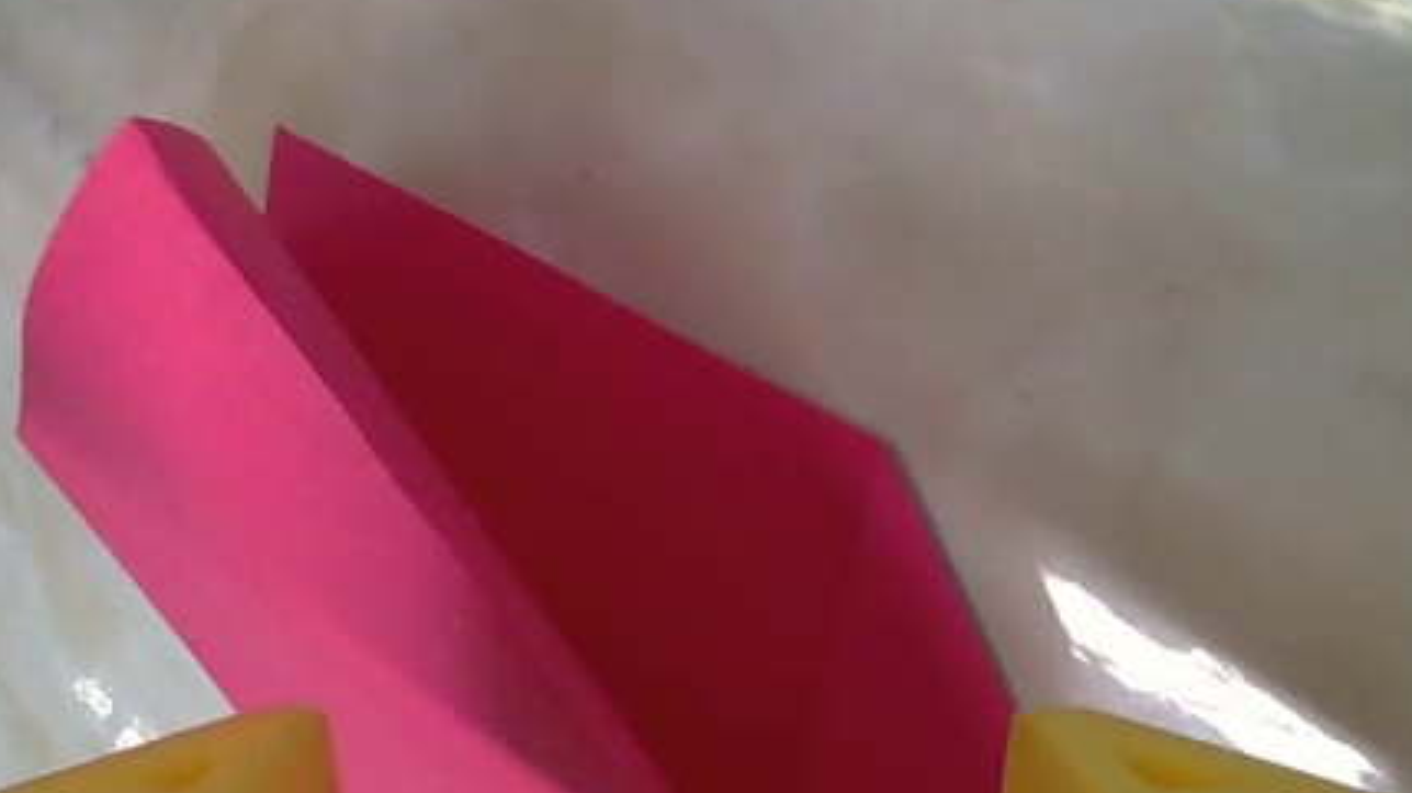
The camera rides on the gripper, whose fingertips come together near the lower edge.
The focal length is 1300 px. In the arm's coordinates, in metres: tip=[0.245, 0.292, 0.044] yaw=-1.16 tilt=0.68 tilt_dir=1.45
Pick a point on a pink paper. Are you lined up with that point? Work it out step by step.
Pink paper: at (633, 636)
Where the gripper would land if it went straight down: (873, 624)
Error right in the image: about -0.027 m
Error up in the image: about -0.008 m
Image right, in the arm's axes = (cos(yaw), sin(yaw)) = (cos(-1.16), sin(-1.16)) = (0.399, -0.917)
Image up, in the arm's axes = (-sin(yaw), cos(yaw)) = (0.917, 0.399)
Move = error right * image right + error up * image up = -0.027 * (0.399, -0.917) + (-0.008) * (0.917, 0.399) = (-0.018, 0.022) m
Goal = tip + move = (0.245, 0.292) + (-0.018, 0.022) = (0.227, 0.314) m
Distance to move = sqrt((-0.018)^2 + 0.022^2) = 0.028 m
Lined up (within 0.02 m)? 0.028 >= 0.02, so no
